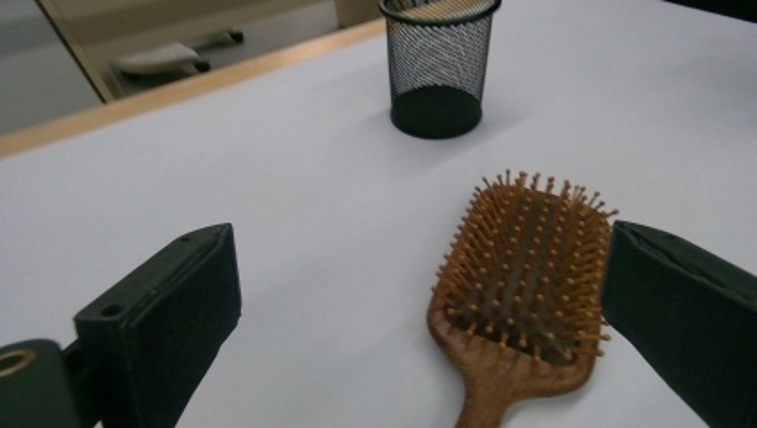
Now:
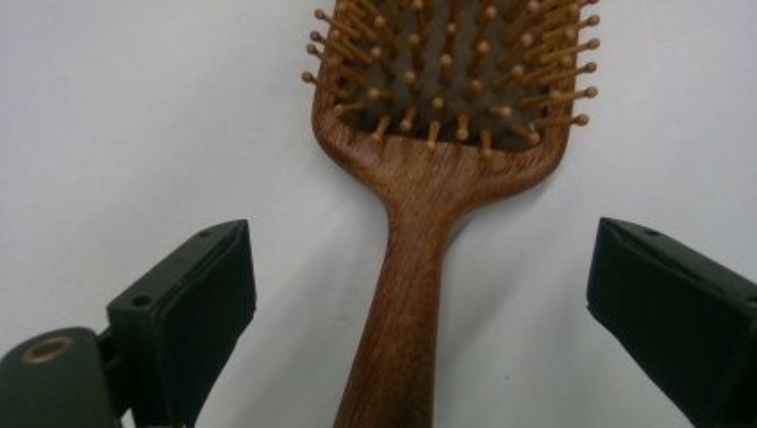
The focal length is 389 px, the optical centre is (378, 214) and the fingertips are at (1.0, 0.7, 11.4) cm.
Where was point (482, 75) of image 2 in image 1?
[538, 312]
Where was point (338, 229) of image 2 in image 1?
[427, 390]
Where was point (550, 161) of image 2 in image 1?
[581, 378]
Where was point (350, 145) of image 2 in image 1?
[449, 334]
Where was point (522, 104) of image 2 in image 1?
[562, 335]
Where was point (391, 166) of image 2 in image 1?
[473, 354]
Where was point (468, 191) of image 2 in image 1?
[522, 384]
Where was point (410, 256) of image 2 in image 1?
[478, 417]
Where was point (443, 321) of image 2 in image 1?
out of view
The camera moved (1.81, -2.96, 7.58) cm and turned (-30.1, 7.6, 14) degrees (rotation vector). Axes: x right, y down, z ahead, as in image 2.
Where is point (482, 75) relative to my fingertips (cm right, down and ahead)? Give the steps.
Same point in image 1: (538, 312)
Lens distortion: small
Corrected for the turn = (538, 312) rotated by (30.1, -7.6, -14) degrees = (477, 69)
Parallax in y = 69 - 75 = -6 px, too small to triangulate
Estimated depth ≈ 10.5 cm
Right of the camera = (x - centre x) · depth / focal length = (482 - 378) · 10.5 / 389 = 2.8 cm
Down from the camera = (y - centre y) · depth / focal length = (75 - 214) · 10.5 / 389 = -3.8 cm
Offset = (right, down, depth) - fingertips = (2.8, -3.8, 10.5) - (1.0, 0.7, 11.4) = (1.8, -4.5, -0.9) cm
Is that point where the fingertips would close? no
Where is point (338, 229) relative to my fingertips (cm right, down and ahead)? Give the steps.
Same point in image 1: (427, 390)
Lens distortion: small
Corrected for the turn = (427, 390) rotated by (30.1, -7.6, -14) degrees = (386, 167)
Parallax in y = 167 - 229 = -62 px
Pixels from centre = 167 - 214 = -47 px
Depth = (focal length · move down - pixels from centre · move ahead) / parallax = (389 · (-2.96) - (-47) · 7.58) / (-62) = (-1151.44 - (-356.26)) / (-62) = -795.18 / (-62) = 12.8 cm
Right of the camera = (x - centre x) · depth / focal length = (338 - 378) · 12.8 / 389 = -1.3 cm
Down from the camera = (y - centre y) · depth / focal length = (229 - 214) · 12.8 / 389 = 0.5 cm
Offset = (right, down, depth) - fingertips = (-1.3, 0.5, 12.8) - (1.0, 0.7, 11.4) = (-2.3, -0.2, 1.4) cm
Is that point where the fingertips would close? maybe
